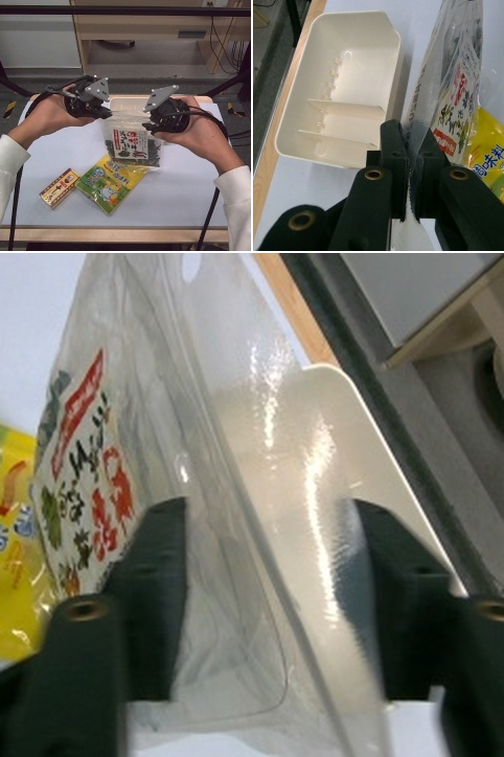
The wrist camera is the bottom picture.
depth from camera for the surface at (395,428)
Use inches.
The depth is 58.5 in.
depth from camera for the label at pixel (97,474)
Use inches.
The depth is 6.5 in.
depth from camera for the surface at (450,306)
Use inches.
The depth is 53.3 in.
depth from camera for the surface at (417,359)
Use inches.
The depth is 64.6 in.
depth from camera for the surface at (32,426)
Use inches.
The depth is 12.9 in.
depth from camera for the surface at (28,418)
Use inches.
The depth is 12.9 in.
